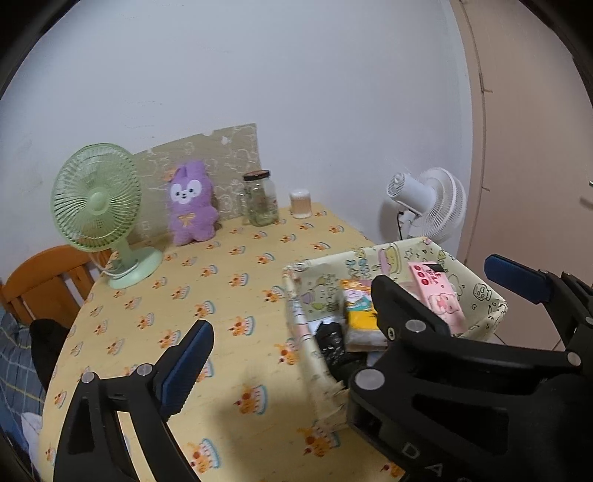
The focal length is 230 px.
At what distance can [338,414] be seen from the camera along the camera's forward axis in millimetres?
120

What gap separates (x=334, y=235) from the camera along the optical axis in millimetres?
513

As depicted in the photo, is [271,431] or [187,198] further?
[187,198]

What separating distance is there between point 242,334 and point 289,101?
63.7 centimetres

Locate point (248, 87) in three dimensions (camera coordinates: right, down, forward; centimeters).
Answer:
(-14.4, -49.3, 50.8)

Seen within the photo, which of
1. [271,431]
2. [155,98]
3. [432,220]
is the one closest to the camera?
[271,431]

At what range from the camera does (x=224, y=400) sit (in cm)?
20.9

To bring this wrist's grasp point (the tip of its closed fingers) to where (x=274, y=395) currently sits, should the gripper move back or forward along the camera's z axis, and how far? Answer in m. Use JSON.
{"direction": "forward", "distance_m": 0.084}

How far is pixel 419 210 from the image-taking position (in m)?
0.684

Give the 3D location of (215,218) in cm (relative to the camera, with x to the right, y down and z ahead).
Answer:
(-22.3, -11.0, 57.3)

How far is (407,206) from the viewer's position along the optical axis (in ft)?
2.248

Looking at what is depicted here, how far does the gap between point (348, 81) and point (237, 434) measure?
2.920 ft

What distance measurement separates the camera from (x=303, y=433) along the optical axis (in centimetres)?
17.4

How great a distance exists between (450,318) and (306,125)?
2.152 ft

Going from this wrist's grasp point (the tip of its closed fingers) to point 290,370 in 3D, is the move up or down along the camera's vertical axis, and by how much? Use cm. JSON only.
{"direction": "down", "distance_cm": 9.3}

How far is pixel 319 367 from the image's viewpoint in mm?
139

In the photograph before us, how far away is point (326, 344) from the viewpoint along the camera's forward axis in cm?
22.7

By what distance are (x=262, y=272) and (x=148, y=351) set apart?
246 mm

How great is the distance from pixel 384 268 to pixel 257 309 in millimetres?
191

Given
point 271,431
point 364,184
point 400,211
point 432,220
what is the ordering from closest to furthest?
point 271,431 < point 432,220 < point 400,211 < point 364,184

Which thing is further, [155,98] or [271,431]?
[155,98]

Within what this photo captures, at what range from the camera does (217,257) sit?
19.11 inches

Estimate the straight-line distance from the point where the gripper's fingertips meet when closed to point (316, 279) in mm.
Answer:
126

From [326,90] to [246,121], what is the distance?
0.274 metres

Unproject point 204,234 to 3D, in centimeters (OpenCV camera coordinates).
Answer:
(-24.8, -6.6, 55.8)

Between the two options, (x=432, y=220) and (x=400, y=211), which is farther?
(x=400, y=211)

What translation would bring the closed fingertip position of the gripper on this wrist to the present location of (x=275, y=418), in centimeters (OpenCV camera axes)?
(-2.4, 12.7, 6.1)
